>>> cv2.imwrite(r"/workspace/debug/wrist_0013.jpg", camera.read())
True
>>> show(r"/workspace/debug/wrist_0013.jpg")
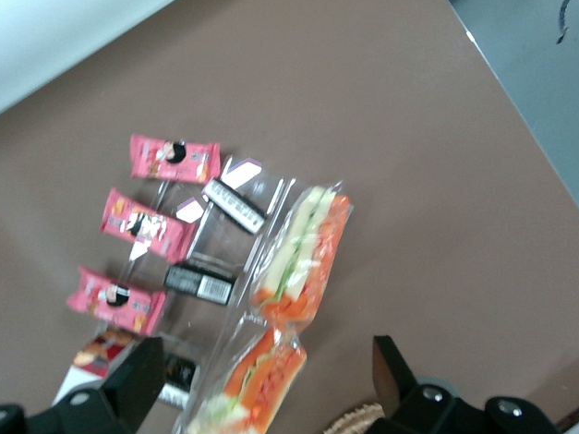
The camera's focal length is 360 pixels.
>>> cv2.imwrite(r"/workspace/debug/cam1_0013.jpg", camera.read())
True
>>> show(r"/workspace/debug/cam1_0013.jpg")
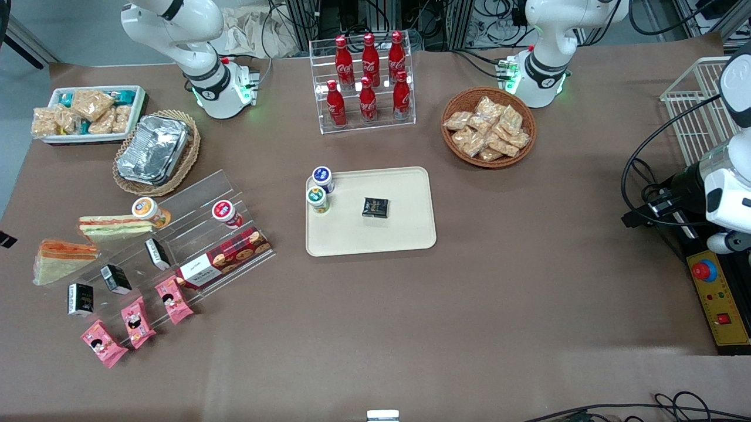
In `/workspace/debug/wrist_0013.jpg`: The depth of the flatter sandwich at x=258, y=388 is 11.4 inches.
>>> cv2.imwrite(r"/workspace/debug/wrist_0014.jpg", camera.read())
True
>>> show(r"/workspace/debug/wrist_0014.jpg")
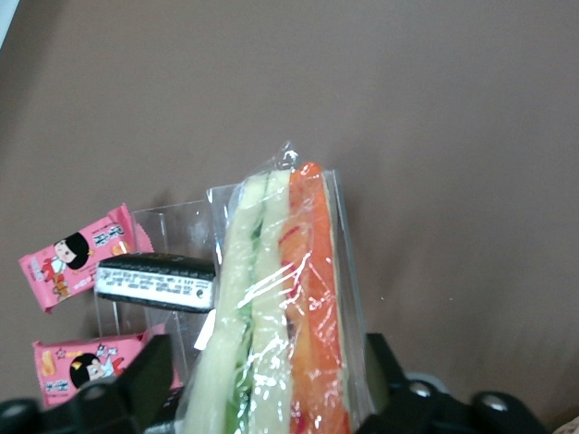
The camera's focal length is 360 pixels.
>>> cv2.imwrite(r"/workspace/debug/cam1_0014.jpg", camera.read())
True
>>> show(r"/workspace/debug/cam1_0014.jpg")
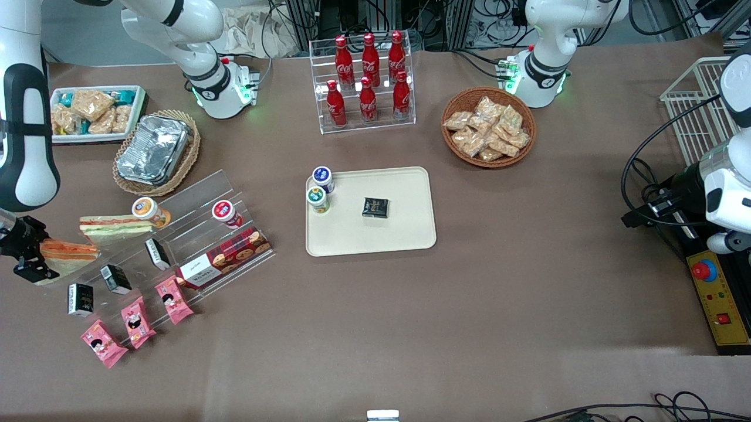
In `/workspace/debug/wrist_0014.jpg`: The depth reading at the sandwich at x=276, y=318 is 5.2 inches.
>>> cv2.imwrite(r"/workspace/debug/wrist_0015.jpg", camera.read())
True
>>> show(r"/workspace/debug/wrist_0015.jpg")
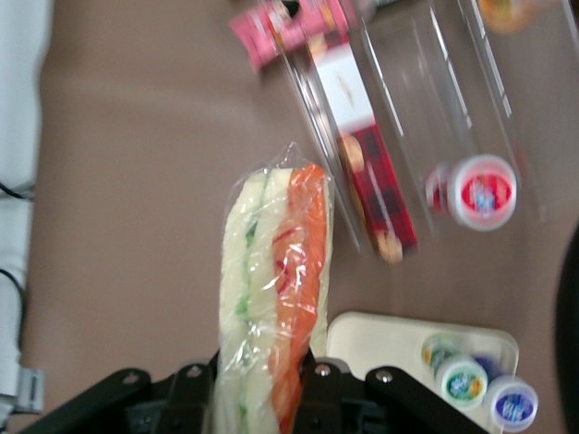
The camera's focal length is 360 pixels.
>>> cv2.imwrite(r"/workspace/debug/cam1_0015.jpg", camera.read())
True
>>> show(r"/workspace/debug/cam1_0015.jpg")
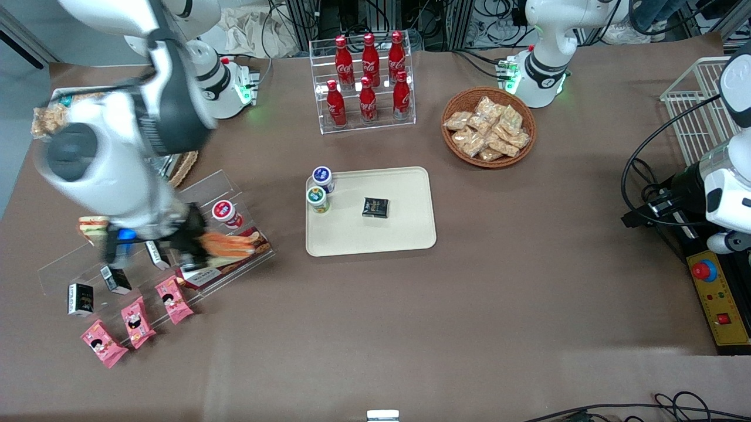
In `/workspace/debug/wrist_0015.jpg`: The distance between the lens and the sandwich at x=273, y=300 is 5.4 inches.
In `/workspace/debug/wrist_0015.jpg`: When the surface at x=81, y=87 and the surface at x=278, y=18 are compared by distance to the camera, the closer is the surface at x=278, y=18.
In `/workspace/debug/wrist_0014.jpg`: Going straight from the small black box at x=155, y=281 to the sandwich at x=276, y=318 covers 4.6 inches.
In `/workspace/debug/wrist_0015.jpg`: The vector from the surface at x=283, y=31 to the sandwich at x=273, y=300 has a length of 14.0 inches.
